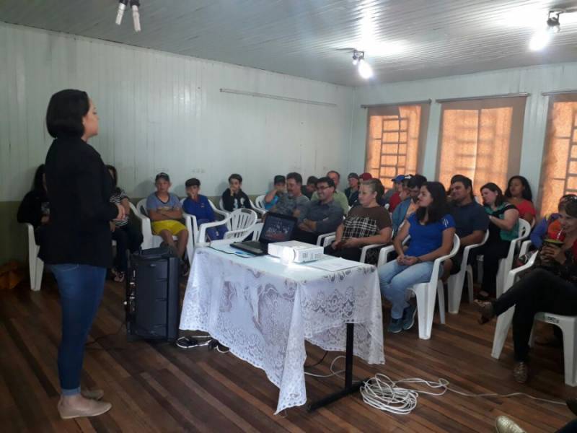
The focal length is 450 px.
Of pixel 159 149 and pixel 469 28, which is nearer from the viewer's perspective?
pixel 469 28

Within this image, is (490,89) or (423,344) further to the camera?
(490,89)

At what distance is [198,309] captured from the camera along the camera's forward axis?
107 inches

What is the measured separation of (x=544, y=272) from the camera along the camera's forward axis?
2660mm

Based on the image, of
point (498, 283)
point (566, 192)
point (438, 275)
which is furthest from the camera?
point (566, 192)

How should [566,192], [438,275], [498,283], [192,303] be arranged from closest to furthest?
[192,303] → [438,275] → [498,283] → [566,192]

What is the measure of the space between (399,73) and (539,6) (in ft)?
8.77

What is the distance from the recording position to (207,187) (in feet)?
18.9

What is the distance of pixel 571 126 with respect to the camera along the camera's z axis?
491 cm

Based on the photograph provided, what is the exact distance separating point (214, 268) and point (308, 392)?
855 millimetres

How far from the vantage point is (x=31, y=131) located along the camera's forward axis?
444cm

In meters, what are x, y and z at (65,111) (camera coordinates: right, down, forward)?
(-0.92, -0.43, 1.85)

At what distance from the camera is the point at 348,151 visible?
7297 millimetres

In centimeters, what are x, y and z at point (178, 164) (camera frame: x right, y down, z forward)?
(-133, -63, 545)

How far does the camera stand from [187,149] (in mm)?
5504

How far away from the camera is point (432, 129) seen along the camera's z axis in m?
6.13

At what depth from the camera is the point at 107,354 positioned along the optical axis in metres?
2.81

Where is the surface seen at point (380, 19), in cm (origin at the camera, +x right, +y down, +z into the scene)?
(75, -160, 367)

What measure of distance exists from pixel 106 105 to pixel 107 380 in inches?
130

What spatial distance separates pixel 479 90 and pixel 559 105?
95 cm

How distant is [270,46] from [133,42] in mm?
1471

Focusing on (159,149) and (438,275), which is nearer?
(438,275)

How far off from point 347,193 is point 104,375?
4.65 m
